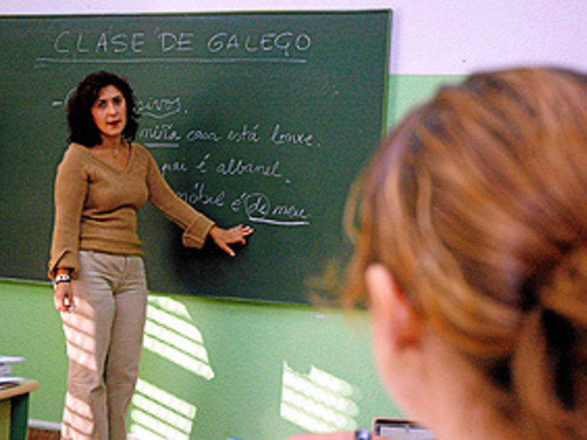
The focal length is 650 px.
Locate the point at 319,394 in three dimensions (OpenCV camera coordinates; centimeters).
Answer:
(12, 81, 303)

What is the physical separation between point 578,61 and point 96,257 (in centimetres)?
219

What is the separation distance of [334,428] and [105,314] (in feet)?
3.90

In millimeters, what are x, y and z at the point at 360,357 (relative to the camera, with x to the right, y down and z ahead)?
(307, 633, 3018)

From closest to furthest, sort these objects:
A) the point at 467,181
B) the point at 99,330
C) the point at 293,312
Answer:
1. the point at 467,181
2. the point at 99,330
3. the point at 293,312

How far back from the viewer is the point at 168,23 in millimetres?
3209

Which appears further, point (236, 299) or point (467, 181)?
point (236, 299)

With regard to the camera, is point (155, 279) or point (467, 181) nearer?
point (467, 181)

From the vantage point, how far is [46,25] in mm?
3347

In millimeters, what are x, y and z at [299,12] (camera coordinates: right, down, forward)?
(27, -965, 3039)

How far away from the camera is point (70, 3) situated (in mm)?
3350

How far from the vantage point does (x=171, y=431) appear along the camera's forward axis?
320 cm

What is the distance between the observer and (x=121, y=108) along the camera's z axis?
9.04 feet

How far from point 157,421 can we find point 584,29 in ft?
8.78

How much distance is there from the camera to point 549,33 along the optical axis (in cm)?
286

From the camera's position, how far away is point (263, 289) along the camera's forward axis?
305 cm

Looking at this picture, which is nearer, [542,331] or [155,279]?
[542,331]

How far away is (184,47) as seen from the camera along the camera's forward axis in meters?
3.18

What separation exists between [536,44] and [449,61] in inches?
14.8

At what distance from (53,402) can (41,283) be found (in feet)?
2.01

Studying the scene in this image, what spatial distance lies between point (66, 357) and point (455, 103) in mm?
3266

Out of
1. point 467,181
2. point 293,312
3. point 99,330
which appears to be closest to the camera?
point 467,181

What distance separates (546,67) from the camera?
1.38 feet
